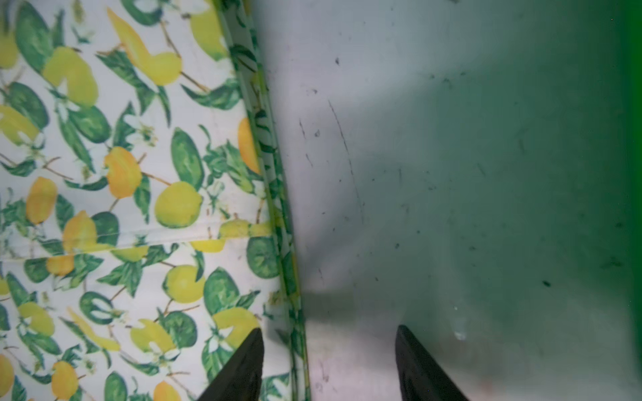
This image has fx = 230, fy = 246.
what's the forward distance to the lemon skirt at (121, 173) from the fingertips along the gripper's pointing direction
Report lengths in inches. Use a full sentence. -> The gripper's remaining advance to be level with the lemon skirt at (121, 173) is 1.7 inches.
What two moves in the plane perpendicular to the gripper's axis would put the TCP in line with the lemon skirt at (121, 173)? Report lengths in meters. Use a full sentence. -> The in-plane displacement from the gripper axis to the lemon skirt at (121, 173) amounts to 0.096 meters left and 0.053 meters up.
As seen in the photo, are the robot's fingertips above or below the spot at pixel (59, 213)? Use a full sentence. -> In the photo, the robot's fingertips are below the spot at pixel (59, 213).
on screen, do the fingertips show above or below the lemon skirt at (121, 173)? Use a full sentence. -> The fingertips appear below the lemon skirt at (121, 173) in the image.
